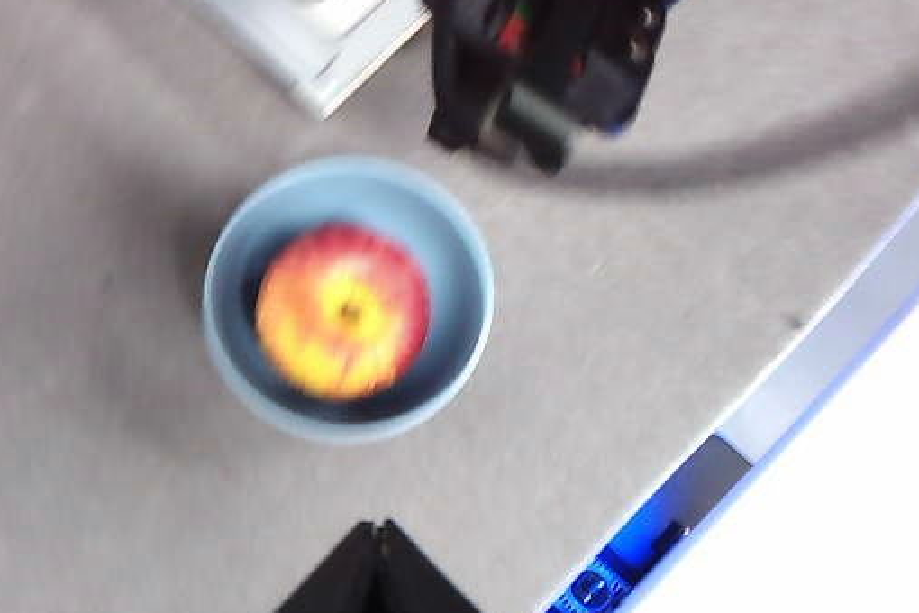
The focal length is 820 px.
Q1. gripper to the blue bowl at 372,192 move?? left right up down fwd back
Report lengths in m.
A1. 0.003 left / 0.023 up / 0.264 forward

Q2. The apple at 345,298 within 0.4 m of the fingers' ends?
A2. yes

